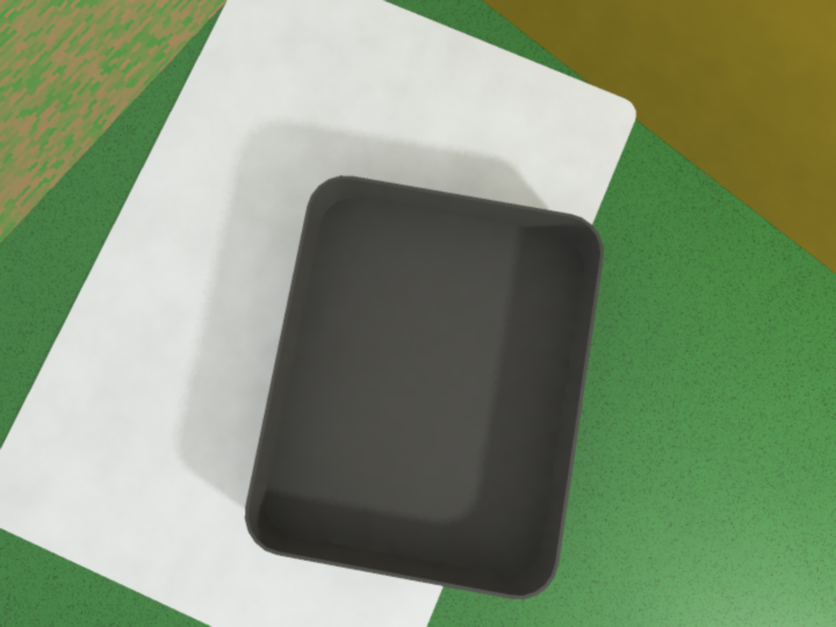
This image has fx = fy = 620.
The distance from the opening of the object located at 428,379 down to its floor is 52 millimetres.
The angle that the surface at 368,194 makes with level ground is 89°.
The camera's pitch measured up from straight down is 7°.
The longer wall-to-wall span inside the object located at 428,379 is 295 millimetres.
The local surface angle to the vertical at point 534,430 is 90°.
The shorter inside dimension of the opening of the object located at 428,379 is 235 millimetres.
